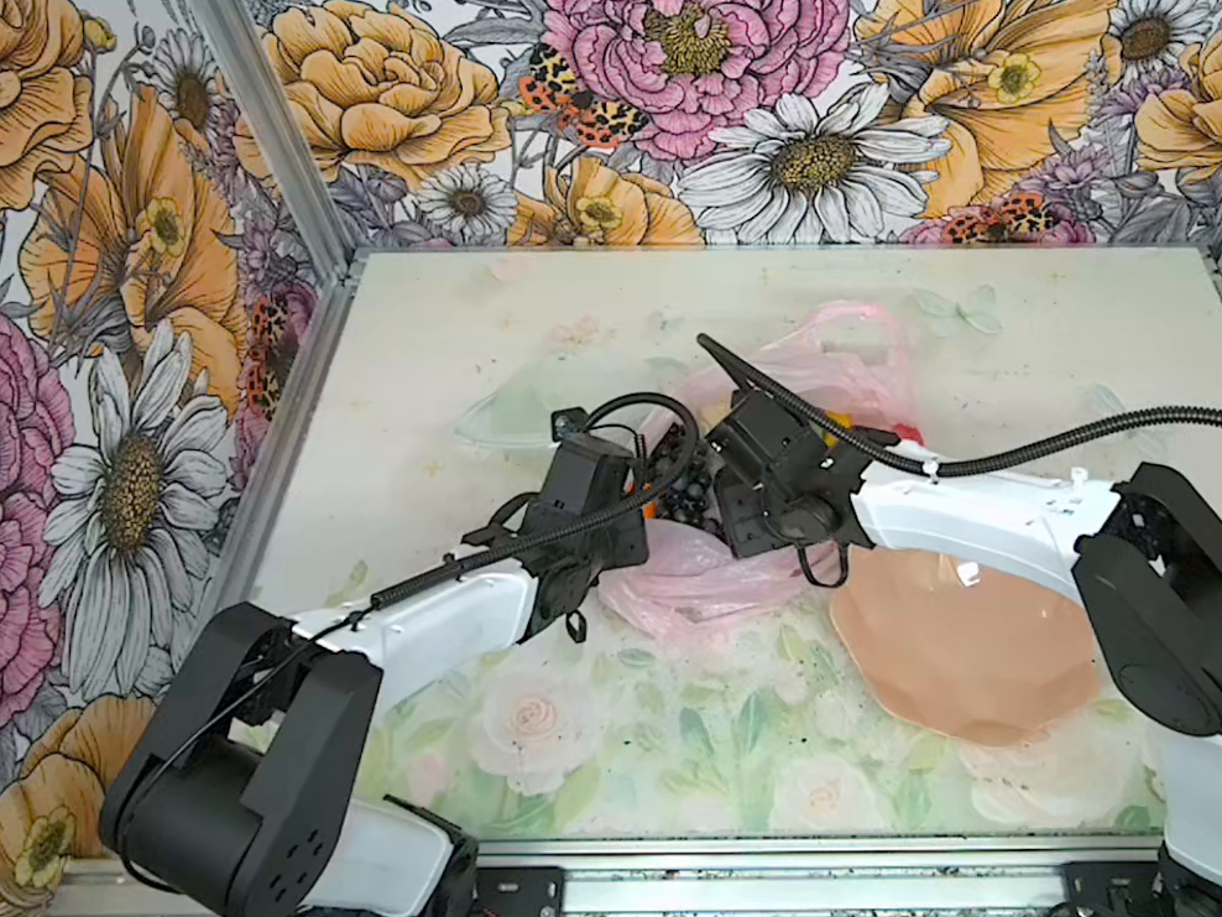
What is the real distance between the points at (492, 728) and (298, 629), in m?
0.418
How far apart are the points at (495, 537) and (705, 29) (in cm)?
62.0
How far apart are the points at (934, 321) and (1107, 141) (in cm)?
30.5
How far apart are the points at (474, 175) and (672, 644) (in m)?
0.639
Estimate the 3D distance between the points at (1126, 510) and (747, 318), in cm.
68.4
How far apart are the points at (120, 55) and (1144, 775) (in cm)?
111.9
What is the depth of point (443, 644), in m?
0.563
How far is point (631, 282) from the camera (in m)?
1.211
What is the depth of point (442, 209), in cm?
123.0
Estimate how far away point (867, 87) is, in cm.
109.3
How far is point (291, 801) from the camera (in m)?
0.434
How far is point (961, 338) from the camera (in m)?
1.164
